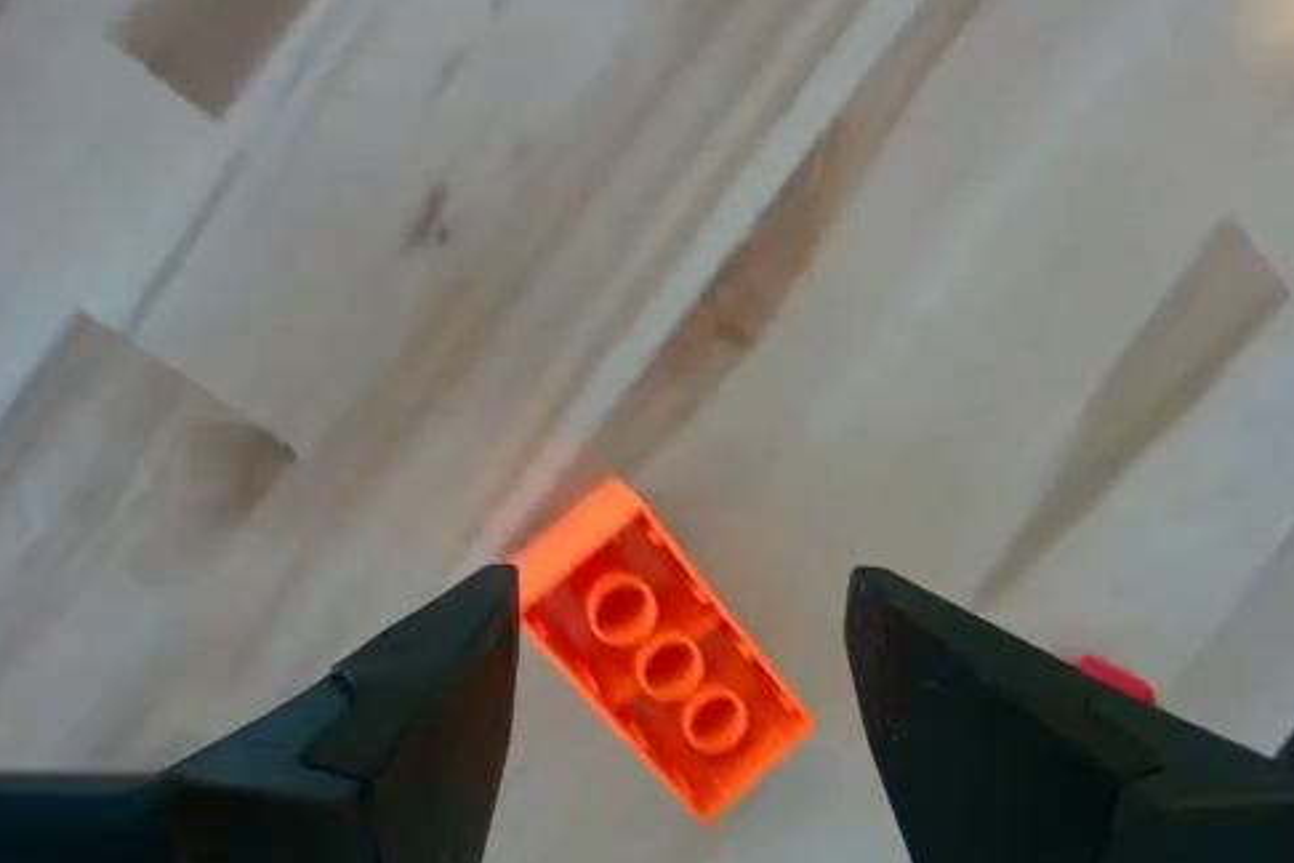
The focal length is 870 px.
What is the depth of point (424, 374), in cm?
16.6
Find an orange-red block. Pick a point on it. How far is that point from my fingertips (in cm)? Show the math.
Where the fingertips would meet: at (697, 612), depth ≈ 11.0 cm
Orange-red block: at (632, 627), depth ≈ 16.5 cm
Ahead = object depth − fingertip depth = 16.5 − 11.0 = 5.5 cm
Right of the fingertips ≈ -0.7 cm
Down from the fingertips ≈ 1.3 cm
Total distance = √(ahead² + right² + down²) = √(5.5² + (-0.7)² + 1.3²) = 5.7 cm
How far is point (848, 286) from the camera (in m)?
0.185
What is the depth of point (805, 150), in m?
0.176
